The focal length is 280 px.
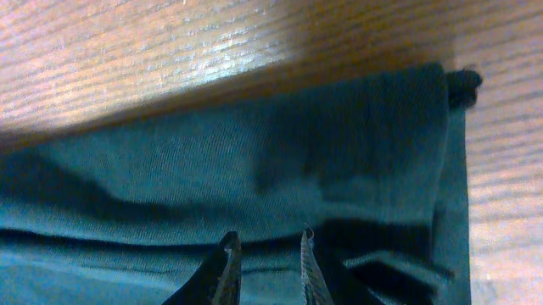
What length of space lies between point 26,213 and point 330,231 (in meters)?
0.136

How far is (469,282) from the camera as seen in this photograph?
11.6cm

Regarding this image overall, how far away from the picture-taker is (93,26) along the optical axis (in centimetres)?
10.6

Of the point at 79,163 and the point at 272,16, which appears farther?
the point at 79,163

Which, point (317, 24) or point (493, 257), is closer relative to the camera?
point (317, 24)

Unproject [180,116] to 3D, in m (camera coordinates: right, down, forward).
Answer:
(-0.034, -0.013, 0.106)

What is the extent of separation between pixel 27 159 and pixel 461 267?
0.664 ft

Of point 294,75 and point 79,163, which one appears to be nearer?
point 294,75

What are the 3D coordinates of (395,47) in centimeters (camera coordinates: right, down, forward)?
(4.1, -3.4, 8.9)

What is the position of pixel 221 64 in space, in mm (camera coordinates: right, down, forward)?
(-18, -32, 103)

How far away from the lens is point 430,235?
0.108 meters

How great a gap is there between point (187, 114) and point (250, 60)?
31mm

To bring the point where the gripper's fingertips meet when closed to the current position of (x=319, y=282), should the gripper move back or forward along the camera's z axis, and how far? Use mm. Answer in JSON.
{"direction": "back", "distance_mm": 29}

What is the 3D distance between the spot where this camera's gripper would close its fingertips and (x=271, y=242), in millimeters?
27

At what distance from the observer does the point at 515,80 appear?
87mm

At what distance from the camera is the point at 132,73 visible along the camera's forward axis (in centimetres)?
11.2

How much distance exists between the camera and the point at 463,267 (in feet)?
0.377

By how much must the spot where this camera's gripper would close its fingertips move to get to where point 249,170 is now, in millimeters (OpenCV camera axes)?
(-7, -28, 9)

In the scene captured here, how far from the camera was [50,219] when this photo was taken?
0.405ft

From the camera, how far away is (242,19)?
0.311 ft

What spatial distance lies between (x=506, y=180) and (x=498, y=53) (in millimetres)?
47

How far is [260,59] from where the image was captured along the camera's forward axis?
0.099 meters

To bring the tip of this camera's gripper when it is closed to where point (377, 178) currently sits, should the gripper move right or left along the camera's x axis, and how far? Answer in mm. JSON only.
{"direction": "right", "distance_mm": 38}

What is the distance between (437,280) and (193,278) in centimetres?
10.6

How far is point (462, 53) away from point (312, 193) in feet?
0.222
